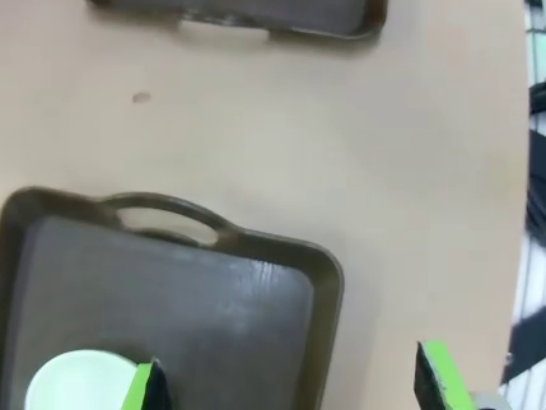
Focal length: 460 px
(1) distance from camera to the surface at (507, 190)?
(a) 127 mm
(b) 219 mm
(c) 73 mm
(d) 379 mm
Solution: d
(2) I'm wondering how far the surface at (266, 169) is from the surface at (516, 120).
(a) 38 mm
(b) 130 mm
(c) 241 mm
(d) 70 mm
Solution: c
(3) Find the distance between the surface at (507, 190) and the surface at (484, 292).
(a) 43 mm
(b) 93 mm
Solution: b
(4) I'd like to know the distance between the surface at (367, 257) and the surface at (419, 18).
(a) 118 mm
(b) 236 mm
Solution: b
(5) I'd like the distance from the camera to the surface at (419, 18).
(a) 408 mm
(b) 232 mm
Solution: a
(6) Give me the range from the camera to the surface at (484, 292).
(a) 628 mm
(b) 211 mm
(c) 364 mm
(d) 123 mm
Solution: c
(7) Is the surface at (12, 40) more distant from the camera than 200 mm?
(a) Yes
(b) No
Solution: a
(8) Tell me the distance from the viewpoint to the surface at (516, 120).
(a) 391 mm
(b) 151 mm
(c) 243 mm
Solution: a
